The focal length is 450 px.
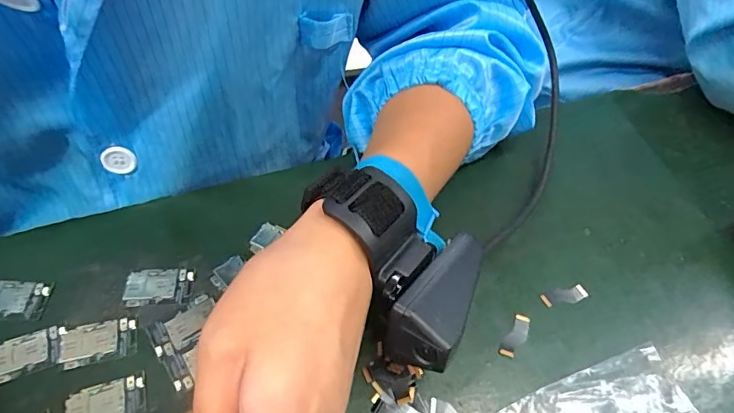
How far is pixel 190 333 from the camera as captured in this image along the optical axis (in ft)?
0.829

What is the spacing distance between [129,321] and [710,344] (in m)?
0.330

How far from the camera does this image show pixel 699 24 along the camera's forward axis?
32.0 cm

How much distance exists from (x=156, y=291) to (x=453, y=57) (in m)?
0.225

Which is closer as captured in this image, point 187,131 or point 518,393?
point 518,393

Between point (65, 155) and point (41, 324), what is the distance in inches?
4.02

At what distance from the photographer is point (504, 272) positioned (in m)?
0.276

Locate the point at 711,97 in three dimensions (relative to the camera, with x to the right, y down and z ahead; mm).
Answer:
(262, -83, 343)

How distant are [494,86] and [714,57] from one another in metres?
0.178

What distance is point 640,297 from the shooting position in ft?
0.893

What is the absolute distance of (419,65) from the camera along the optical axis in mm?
277

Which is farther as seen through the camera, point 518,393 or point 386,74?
point 386,74

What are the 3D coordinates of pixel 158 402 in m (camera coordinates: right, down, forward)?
(-0.108, 0.102, 0.234)

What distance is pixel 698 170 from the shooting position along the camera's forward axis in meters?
0.332

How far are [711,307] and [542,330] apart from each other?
4.20 inches

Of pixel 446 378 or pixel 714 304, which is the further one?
pixel 714 304

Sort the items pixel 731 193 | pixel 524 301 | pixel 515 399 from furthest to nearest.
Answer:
pixel 731 193
pixel 524 301
pixel 515 399

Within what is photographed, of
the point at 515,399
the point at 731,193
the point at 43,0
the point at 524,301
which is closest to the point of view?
the point at 43,0

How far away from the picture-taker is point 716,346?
0.258 metres

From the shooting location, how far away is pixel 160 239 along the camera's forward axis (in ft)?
0.928

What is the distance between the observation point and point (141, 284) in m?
0.266

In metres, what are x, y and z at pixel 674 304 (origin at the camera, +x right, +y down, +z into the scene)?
(0.184, 0.059, 0.270)

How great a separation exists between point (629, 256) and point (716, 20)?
0.178 meters
